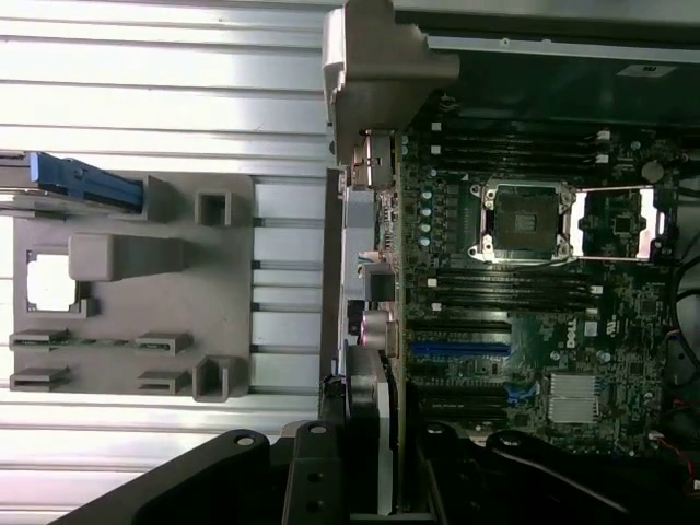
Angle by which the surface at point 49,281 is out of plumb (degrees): 89
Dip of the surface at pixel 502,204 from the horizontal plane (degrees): 4
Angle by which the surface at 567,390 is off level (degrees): 0
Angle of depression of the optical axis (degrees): 88
